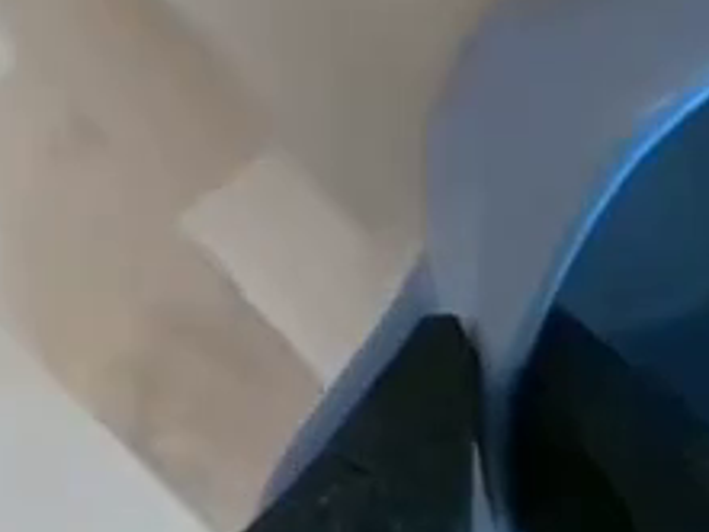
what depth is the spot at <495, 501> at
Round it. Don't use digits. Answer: four inches
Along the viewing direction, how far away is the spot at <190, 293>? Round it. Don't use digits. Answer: ten inches
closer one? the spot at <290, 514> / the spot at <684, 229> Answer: the spot at <290, 514>
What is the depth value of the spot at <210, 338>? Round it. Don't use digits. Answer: ten inches
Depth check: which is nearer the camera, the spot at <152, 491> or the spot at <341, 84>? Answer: the spot at <341, 84>
